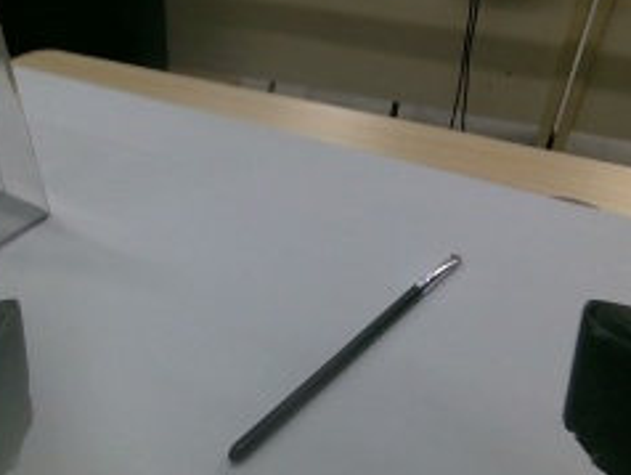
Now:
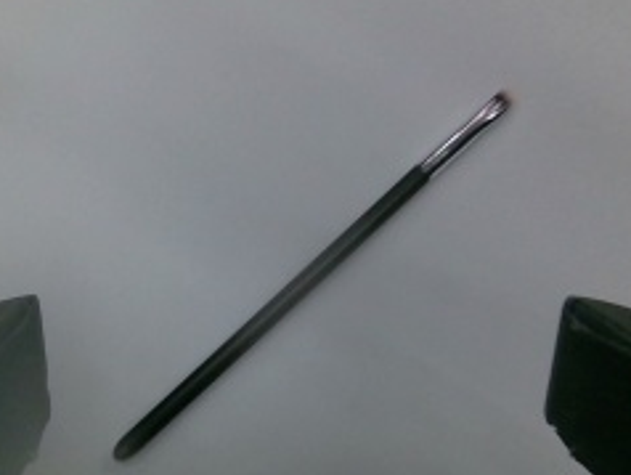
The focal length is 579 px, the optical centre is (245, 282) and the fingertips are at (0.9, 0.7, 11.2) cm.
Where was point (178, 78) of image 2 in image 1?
[248, 258]
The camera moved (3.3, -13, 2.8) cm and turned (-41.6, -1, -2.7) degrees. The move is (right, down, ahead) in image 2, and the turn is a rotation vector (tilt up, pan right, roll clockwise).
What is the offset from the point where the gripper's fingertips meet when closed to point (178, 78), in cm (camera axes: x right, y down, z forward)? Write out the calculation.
Match in image 1: (248, 258)
Lens distortion: small
Corrected for the turn = (248, 258) rotated by (41.6, 1, 2.7) degrees = (276, -276)
Shift in y = -276 - 78 = -354 px
Pixels from centre = -276 - 282 = -558 px
Depth = (focal length · move down - pixels from centre · move ahead) / shift = (579 · (-13) - (-558) · 2.8) / (-354) = (-7527 - (-1562.4)) / (-354) = -5964.6 / (-354) = 16.8 cm
Right of the camera = (x - centre x) · depth / focal length = (178 - 245) · 16.8 / 579 = -1.9 cm
Down from the camera = (y - centre y) · depth / focal length = (78 - 282) · 16.8 / 579 = -5.9 cm
From the fingertips = (right, down, depth) - fingertips = (-1.9, -5.9, 16.8) - (0.9, 0.7, 11.2) = (-2.8, -6.6, 5.6) cm
Between the fingers? no
